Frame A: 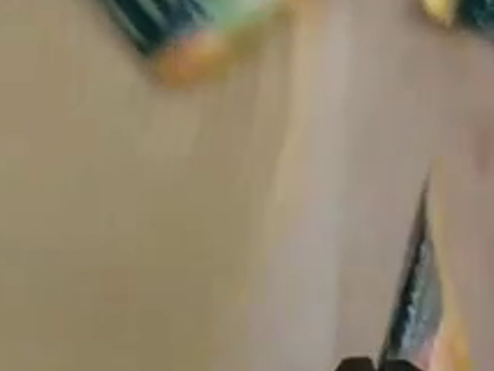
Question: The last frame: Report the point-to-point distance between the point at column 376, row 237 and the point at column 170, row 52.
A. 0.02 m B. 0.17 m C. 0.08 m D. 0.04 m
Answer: C. 0.08 m

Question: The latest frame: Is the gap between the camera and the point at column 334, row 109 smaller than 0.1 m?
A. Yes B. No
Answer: B. No

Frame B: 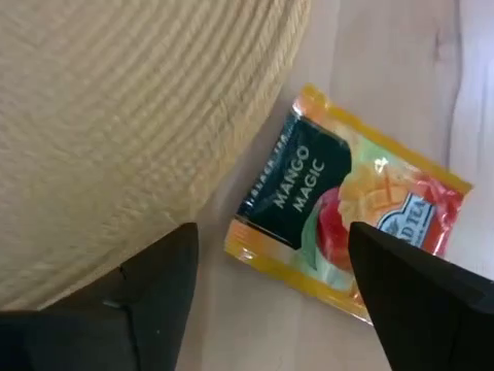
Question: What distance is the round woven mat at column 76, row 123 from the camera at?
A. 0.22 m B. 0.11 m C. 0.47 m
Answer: B. 0.11 m

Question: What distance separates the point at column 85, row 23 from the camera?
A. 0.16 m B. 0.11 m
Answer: B. 0.11 m

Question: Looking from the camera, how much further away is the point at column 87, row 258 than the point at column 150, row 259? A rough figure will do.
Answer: 0.03 m

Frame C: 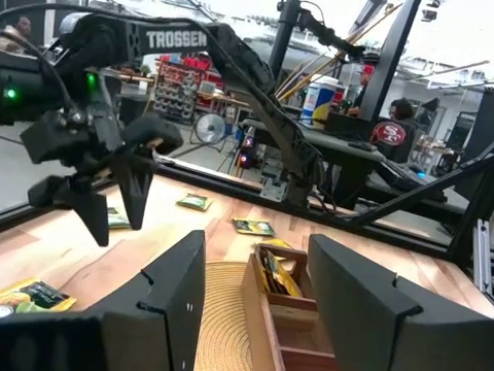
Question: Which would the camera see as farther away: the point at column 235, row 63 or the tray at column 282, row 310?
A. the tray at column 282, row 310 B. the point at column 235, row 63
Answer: B. the point at column 235, row 63

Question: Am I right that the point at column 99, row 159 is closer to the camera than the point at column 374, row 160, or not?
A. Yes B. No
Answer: A. Yes

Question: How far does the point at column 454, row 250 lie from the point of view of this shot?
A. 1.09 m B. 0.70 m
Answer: B. 0.70 m

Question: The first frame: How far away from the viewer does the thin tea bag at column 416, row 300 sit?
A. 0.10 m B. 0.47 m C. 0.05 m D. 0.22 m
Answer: D. 0.22 m

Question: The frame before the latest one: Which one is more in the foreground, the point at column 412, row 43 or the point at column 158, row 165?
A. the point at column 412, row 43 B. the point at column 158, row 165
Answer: B. the point at column 158, row 165

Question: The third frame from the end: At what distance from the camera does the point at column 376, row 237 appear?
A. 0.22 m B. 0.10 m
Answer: A. 0.22 m

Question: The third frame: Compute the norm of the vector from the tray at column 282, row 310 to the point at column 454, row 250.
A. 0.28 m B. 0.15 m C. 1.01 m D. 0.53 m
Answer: D. 0.53 m

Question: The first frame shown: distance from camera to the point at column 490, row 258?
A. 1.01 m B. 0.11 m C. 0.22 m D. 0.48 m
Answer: C. 0.22 m

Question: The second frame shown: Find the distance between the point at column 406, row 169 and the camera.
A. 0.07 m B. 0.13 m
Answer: B. 0.13 m

